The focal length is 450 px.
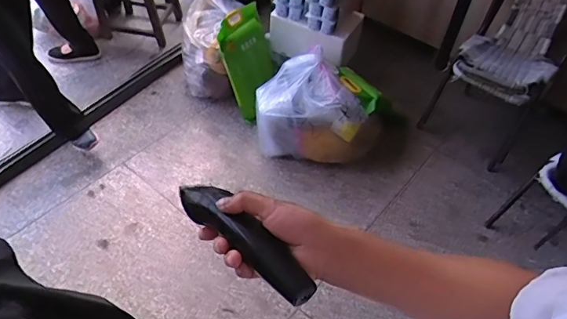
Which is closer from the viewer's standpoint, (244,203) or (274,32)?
(244,203)

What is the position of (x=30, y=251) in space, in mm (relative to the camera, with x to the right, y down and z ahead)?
(-831, 302, 1491)

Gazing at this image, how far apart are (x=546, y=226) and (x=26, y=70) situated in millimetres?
1956

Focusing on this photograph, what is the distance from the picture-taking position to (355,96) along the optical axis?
1663 millimetres

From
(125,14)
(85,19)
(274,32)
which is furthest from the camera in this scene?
(125,14)

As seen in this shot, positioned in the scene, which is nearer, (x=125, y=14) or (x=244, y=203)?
(x=244, y=203)

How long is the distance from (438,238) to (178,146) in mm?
1071

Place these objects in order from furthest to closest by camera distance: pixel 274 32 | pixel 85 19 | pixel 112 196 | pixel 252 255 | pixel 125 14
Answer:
1. pixel 125 14
2. pixel 85 19
3. pixel 274 32
4. pixel 112 196
5. pixel 252 255

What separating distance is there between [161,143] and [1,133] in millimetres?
630

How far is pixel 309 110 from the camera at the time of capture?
162.6 centimetres

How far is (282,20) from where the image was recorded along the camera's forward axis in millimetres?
1791

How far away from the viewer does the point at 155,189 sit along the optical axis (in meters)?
1.693

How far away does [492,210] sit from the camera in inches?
68.20

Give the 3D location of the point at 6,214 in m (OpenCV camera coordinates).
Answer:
(-0.972, 0.193, 1.591)

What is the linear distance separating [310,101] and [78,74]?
1.145 meters

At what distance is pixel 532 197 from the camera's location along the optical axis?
173.7cm

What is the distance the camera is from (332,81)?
1633mm

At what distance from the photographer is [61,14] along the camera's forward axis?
201.8 cm

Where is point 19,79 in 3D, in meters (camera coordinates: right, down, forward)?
(-0.914, -0.278, 1.572)

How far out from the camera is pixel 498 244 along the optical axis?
5.397 feet

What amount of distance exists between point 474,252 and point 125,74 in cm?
166.3

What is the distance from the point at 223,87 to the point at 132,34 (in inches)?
26.17

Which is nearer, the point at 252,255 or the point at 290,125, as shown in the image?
the point at 252,255
